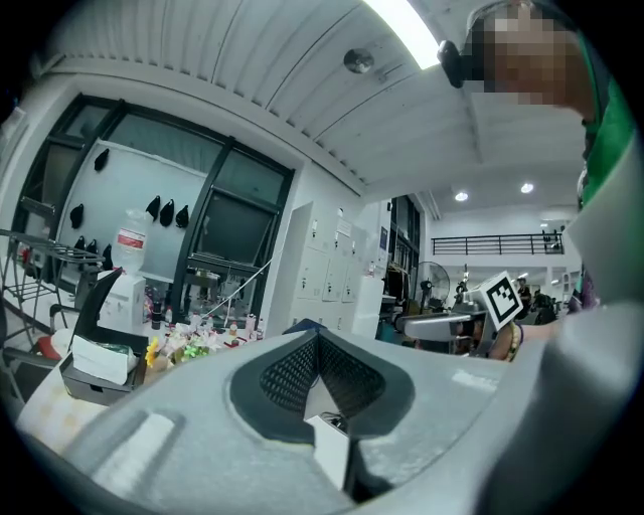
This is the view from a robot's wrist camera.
Comparing the surface at column 387, row 120 and the surface at column 452, row 279, the smaller distance from the camera belongs to the surface at column 387, row 120.
In camera coordinates, the surface at column 379, row 220 has a depth of 305 centimeters.
The image puts the surface at column 422, row 196 at a depth of 526 centimeters.
The distance from the camera to the surface at column 270, row 135 is 151 centimeters.
From the viewpoint, the surface at column 252, row 334 is farther than the surface at column 340, row 340 by approximately 121 centimeters.
